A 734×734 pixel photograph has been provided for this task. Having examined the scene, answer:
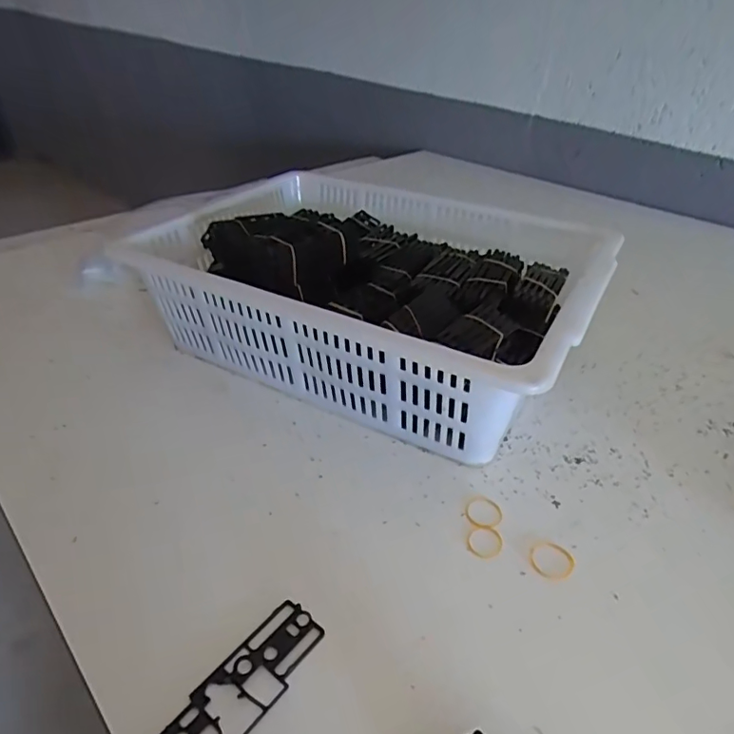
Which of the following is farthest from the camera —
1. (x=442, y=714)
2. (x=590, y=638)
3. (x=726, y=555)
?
(x=726, y=555)

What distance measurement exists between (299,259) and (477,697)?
44.1cm

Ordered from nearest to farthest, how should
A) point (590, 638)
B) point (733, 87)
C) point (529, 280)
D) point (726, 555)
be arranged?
1. point (590, 638)
2. point (726, 555)
3. point (529, 280)
4. point (733, 87)

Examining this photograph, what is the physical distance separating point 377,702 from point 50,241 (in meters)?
0.96

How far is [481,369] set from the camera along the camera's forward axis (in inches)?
15.97

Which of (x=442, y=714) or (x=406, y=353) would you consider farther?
(x=406, y=353)

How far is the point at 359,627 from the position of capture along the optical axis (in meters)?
0.38

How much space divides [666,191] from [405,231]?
739mm

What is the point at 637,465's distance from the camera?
0.51m

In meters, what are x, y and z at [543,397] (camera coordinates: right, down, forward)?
(0.193, 0.034, 0.583)

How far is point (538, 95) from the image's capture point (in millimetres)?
1283

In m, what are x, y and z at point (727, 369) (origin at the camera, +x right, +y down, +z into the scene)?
(0.443, 0.003, 0.653)

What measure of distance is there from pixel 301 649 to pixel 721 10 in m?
1.27

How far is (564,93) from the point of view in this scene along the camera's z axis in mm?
1229

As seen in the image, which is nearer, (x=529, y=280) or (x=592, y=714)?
(x=592, y=714)

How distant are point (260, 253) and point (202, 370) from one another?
0.16 m

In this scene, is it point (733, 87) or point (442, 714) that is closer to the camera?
point (442, 714)

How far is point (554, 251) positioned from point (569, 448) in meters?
0.27

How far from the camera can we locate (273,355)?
0.56 meters

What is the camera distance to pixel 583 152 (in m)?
1.25

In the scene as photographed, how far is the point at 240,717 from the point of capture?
325mm

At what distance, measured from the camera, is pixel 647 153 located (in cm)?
115.9

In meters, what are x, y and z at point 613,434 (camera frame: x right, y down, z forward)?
(0.255, 0.069, 0.549)
